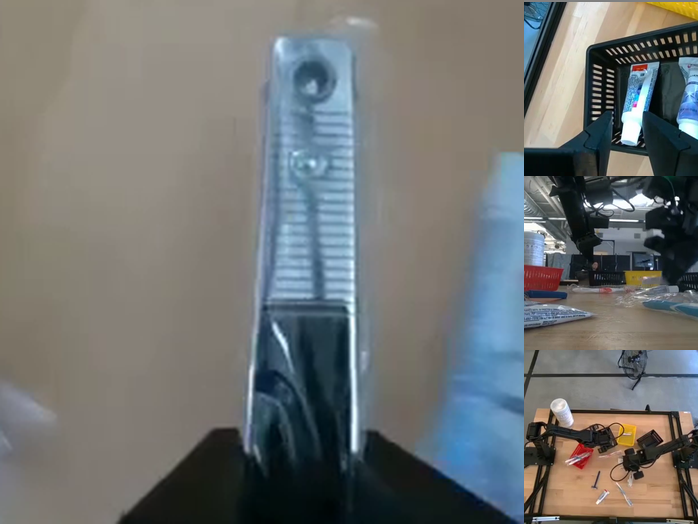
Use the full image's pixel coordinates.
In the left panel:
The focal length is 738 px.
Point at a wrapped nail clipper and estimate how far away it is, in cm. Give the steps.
Pixel: (307, 204)
Opposite edges: (252, 334), (355, 335)
Size in pixels = √((355 - 252)² + (335 - 334)²) = 103 px
Physical size ≈ 1.4 cm
Depth = focal length · physical size / size in pixels = 738 · 1.4 / 103 = 10.0 cm
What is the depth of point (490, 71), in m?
0.138
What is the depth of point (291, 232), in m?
0.104
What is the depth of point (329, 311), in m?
0.101
